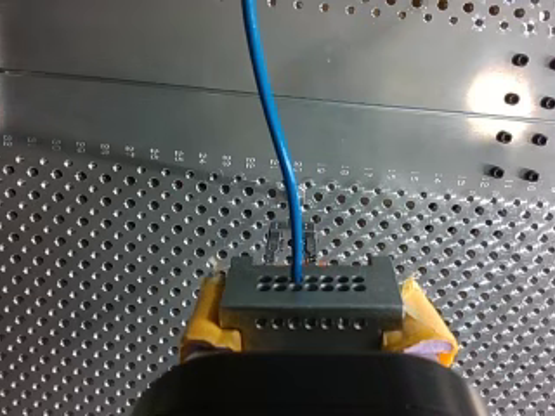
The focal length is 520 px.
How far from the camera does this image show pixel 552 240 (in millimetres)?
449

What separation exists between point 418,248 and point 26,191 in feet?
1.115

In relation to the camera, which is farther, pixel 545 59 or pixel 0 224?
pixel 0 224

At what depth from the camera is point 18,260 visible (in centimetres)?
47.6

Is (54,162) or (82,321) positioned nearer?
(54,162)

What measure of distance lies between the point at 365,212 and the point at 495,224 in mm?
114

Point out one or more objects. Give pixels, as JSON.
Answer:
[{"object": "connector", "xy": [311, 300]}]

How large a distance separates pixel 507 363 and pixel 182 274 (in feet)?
1.037

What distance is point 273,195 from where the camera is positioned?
450 mm

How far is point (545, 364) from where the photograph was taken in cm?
48.4

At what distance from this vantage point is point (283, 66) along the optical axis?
1.371 ft

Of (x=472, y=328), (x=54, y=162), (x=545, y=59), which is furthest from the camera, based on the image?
(x=472, y=328)

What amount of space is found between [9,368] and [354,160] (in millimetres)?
377

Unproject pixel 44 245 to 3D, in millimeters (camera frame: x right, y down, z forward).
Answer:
(-203, 33, 468)

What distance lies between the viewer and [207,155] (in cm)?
44.0

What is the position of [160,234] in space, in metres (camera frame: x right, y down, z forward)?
(-0.102, 0.024, 0.461)

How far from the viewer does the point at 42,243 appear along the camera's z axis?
0.467 metres

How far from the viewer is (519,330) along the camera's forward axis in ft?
1.558
